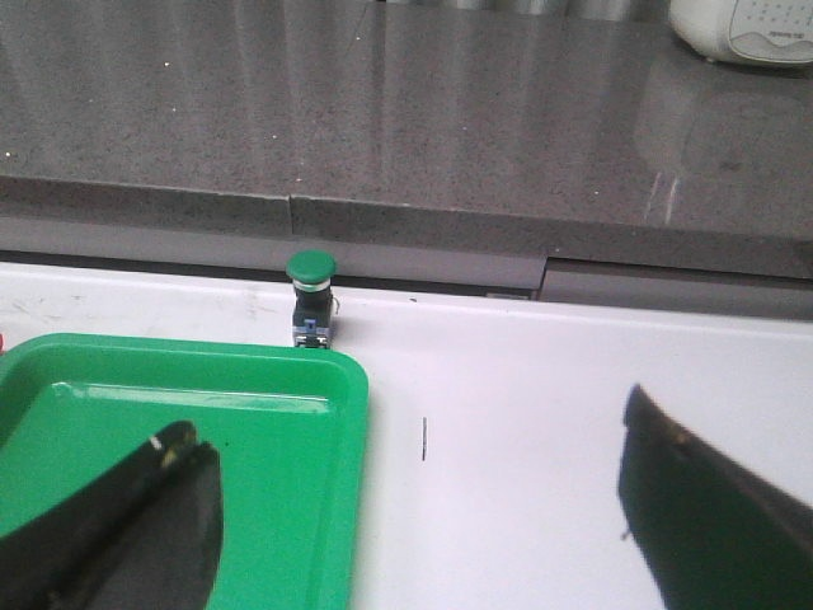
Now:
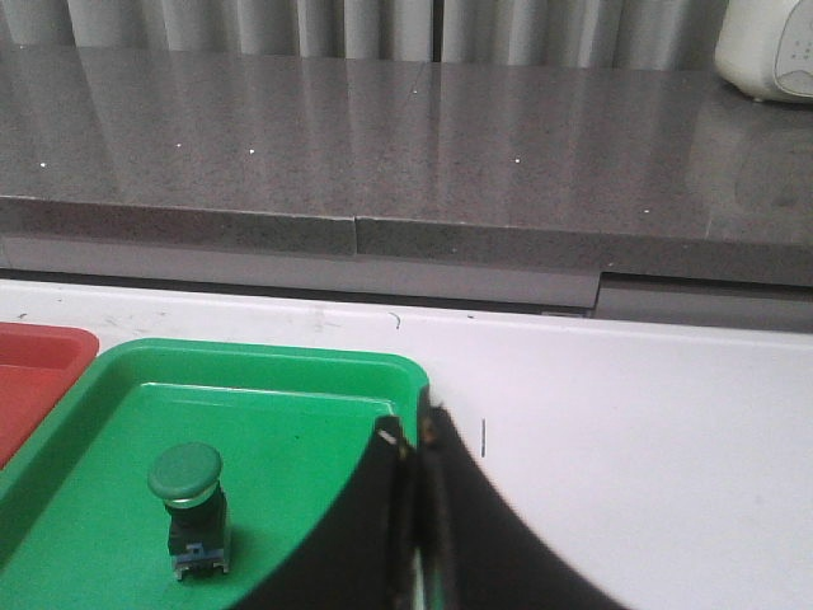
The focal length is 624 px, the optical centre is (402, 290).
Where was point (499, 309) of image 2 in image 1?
[443, 290]
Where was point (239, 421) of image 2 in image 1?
[163, 426]
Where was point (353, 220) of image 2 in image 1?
[288, 199]
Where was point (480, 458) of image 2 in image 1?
[421, 462]
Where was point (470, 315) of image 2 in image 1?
[412, 298]
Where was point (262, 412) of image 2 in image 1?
[188, 415]
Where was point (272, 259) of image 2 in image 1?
[199, 237]
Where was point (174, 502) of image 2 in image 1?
hidden
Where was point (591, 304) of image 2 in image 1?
[536, 286]
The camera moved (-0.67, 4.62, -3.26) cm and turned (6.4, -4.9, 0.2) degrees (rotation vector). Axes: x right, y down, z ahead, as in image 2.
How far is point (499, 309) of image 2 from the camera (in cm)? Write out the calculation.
Same point in image 1: (443, 290)
Lens distortion: small
Without the rotation = (443, 290) rotated by (-6.4, 4.9, -0.2) degrees = (498, 360)
Disparity in y = 360 - 309 = 51 px
Pixels from centre = 360 - 290 = 70 px
Depth = (focal length * move down - pixels from centre * move ahead) / disparity = (624 * 4.62 - 70 * (-3.26)) / 51 = (2882.88 - (-228.2)) / 51 = 3111.08 / 51 = 61.0 cm
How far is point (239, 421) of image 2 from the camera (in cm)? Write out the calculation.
Same point in image 1: (163, 426)
Lens distortion: small
Without the rotation = (163, 426) rotated by (-6.4, 4.9, -0.2) degrees = (217, 497)
Disparity in y = 497 - 421 = 76 px
Pixels from centre = 497 - 290 = 207 px
Depth = (focal length * move down - pixels from centre * move ahead) / disparity = (624 * 4.62 - 207 * (-3.26)) / 76 = (2882.88 - (-674.82)) / 76 = 3557.7 / 76 = 46.8 cm
